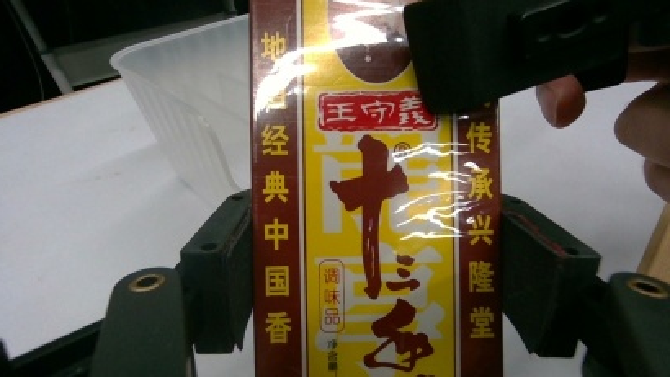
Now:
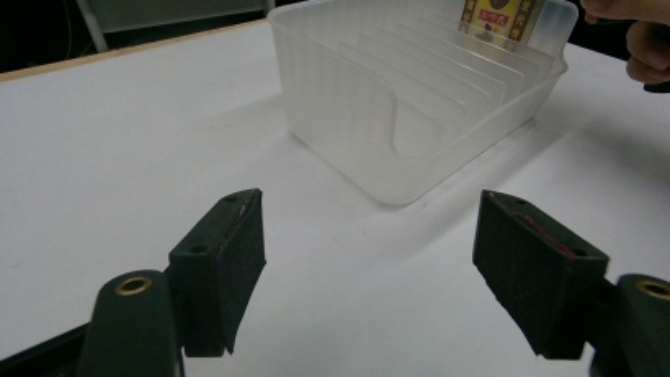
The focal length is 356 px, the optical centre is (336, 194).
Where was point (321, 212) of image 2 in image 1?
hidden
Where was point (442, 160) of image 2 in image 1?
hidden
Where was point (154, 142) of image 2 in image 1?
[29, 203]
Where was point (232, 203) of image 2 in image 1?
on the gripper
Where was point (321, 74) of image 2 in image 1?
[164, 113]
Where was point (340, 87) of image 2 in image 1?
[180, 126]
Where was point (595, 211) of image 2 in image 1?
hidden
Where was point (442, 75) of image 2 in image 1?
hidden
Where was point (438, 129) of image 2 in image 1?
hidden
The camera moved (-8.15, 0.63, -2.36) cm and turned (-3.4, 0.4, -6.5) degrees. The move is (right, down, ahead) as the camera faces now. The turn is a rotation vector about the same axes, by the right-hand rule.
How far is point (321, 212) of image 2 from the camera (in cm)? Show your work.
Match in image 1: hidden, so can't triangulate
Depth ≈ 23.9 cm
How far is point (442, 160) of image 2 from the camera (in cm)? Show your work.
Match in image 1: hidden, so can't triangulate
Depth ≈ 22.9 cm
